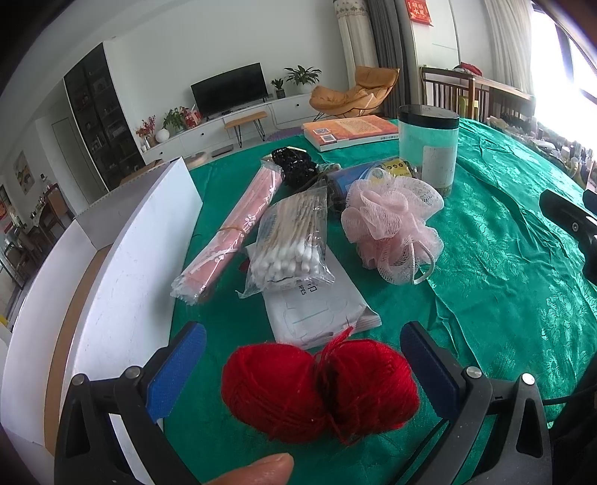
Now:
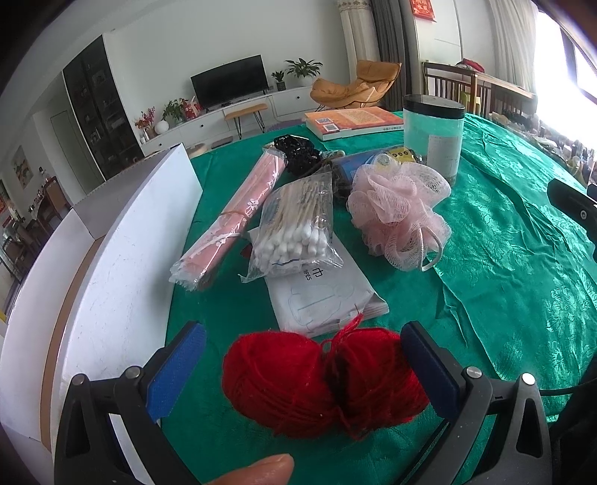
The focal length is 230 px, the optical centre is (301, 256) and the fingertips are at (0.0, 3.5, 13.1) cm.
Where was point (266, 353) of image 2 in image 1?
[262, 363]
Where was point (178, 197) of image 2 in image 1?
[179, 212]
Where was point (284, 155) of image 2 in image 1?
[281, 169]
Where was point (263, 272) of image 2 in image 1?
[260, 288]
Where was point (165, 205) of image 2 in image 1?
[166, 220]
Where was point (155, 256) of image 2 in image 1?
[156, 271]
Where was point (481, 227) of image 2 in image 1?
[475, 237]
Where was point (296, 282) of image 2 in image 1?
[291, 297]
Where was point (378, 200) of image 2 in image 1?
[370, 217]
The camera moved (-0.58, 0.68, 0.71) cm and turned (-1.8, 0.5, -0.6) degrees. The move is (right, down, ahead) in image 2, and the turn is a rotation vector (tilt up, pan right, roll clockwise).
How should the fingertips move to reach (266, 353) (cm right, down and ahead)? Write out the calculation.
In image 1: (262, 363)
Lens distortion: small
With the camera's turn undone = (262, 363) rotated by (1.8, -0.5, 0.6) degrees = (259, 354)
Disparity in x = 259 - 266 = -7 px, too small to triangulate
Estimated depth ≈ 10.4 cm
Right of the camera ≈ -1.7 cm
Down from the camera ≈ 4.7 cm
From the fingertips = (right, down, depth) - fingertips = (-1.7, 4.7, 10.4) - (0.0, 3.5, 13.1) = (-1.7, 1.2, -2.7) cm
Would closing now pinch that exact spot? maybe
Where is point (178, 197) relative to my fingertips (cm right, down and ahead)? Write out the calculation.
In image 1: (179, 212)
Lens distortion: too large to triangulate
Estimated depth ≈ 27.2 cm
Right of the camera ≈ -16.6 cm
Down from the camera ≈ -8.0 cm
From the fingertips = (right, down, depth) - fingertips = (-16.6, -8.0, 27.2) - (0.0, 3.5, 13.1) = (-16.6, -11.5, 14.1) cm
Would closing now pinch that exact spot? no
